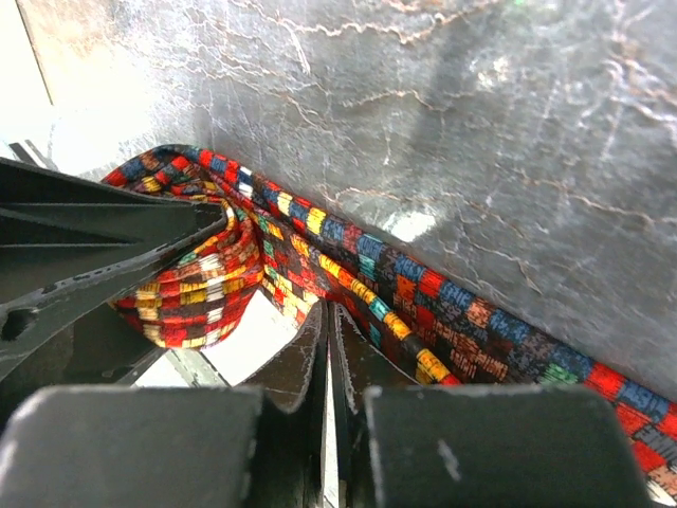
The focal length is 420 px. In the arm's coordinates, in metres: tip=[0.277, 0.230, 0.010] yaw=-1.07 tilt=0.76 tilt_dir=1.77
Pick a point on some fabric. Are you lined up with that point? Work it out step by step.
Fabric: at (280, 246)
Going straight down, the gripper lands at: (341, 304)
Gap right in the image ≈ -0.023 m
Gap up in the image ≈ 0.018 m
Image right, in the arm's axes = (cos(yaw), sin(yaw)) = (cos(-1.07), sin(-1.07)) = (0.480, -0.877)
Image up, in the arm's axes = (-sin(yaw), cos(yaw)) = (0.877, 0.480)
Move = gap right * image right + gap up * image up = -0.023 * (0.480, -0.877) + 0.018 * (0.877, 0.480) = (0.005, 0.029) m
New position = tip + move = (0.277, 0.230) + (0.005, 0.029) = (0.282, 0.259) m
Distance to move = sqrt(0.005^2 + 0.029^2) = 0.029 m
Lined up (within 0.02 m)? 0.029 >= 0.02, so no
